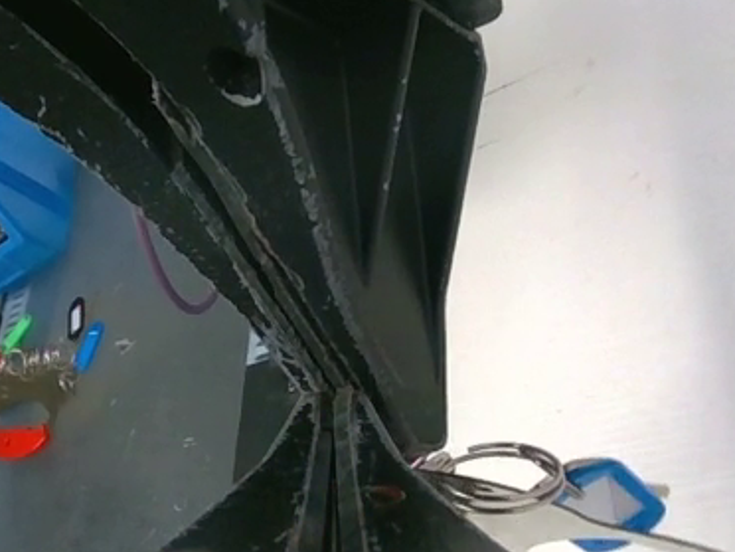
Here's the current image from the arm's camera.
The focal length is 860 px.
Is it more than 200 millimeters from the camera to the point at (378,507)? True or false? False
farther from camera: the point at (212,537) or the point at (170,487)? The point at (170,487)
quick check: the point at (141,240) or the point at (70,36) closer to cam? The point at (70,36)
Is the point at (370,467) at less than 210 millimeters from the camera? True or false? True
If I'm looking through this camera, how far away is the point at (149,414)? No need to be exact. About 651 millimeters
How long would a straight line from the point at (149,414) to the point at (70,36) be? No need to be exact. About 562 millimeters
Measure the straight-line distance from the point at (370,467) to the point at (378,507). No need to be exact. About 13 millimeters
